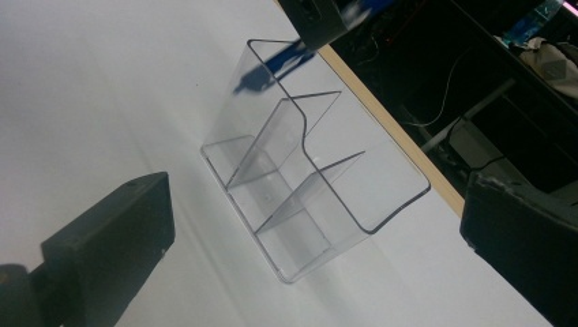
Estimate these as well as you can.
> the depth at the organizer near column 306, row 177? In meters, please. Number only.
0.162
> From the camera, how far is pixel column 394, row 183? In meters, please. Number only.
0.189
> If you measured from the camera, how much farther would pixel column 560, row 164 be than pixel column 393, row 288? In meters, please. Number only.
0.959
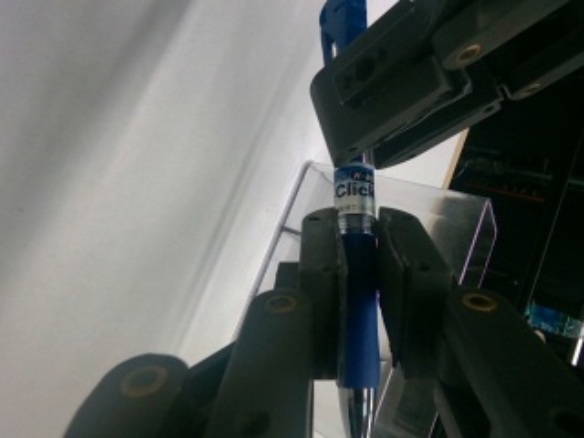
> the depth at pixel column 415, row 84? In meters, please. Number only.
0.084
> From the camera, how far is pixel column 480, row 256? In meters, please. Number only.
0.213
